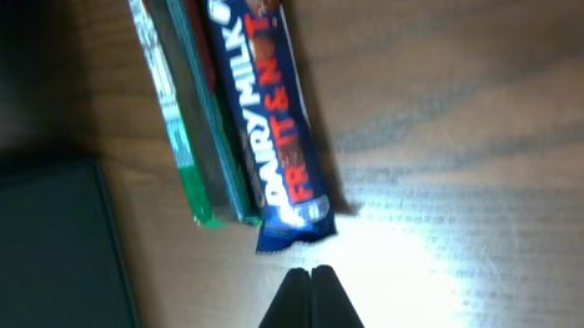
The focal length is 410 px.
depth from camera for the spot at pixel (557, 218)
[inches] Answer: I'd say 5.2 inches.
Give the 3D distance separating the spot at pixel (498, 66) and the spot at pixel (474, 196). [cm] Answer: It's about 4.7 centimeters.
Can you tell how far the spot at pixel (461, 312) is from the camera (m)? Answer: It's about 0.160 meters away.
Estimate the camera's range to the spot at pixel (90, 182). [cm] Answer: It's 25.4 centimeters away.
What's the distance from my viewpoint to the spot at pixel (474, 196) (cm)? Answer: Around 14.5 centimeters.
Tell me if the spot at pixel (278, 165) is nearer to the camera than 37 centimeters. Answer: yes
